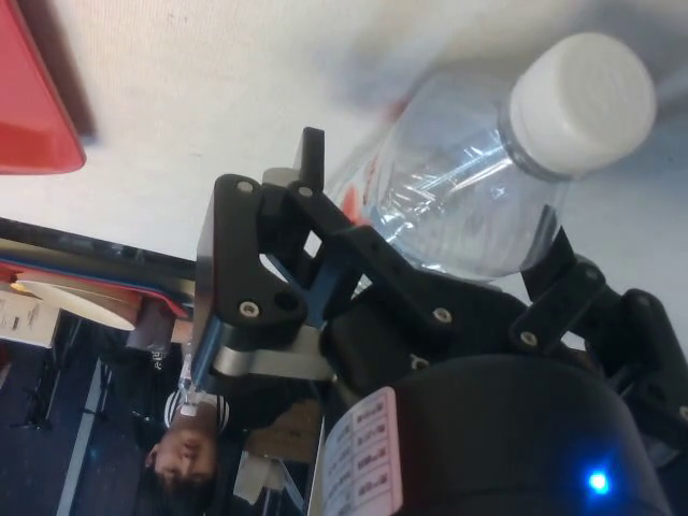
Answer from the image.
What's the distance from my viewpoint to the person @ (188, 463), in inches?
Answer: 68.4 inches
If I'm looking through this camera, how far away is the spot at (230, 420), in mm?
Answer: 1912 millimetres
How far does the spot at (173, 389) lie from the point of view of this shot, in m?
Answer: 1.877 metres
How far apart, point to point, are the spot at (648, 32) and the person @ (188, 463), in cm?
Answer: 173.1 centimetres
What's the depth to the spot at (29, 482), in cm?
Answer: 405.7 centimetres
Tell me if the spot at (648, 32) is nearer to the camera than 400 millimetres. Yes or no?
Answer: yes
